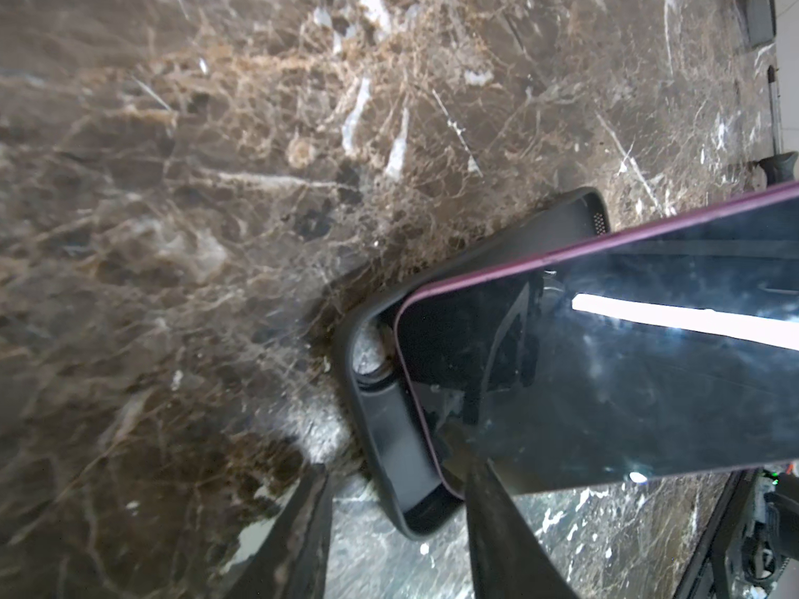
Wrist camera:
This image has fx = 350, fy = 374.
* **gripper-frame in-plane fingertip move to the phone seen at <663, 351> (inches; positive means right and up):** (2.8, 1.2)
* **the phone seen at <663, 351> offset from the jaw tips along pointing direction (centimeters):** 1.3
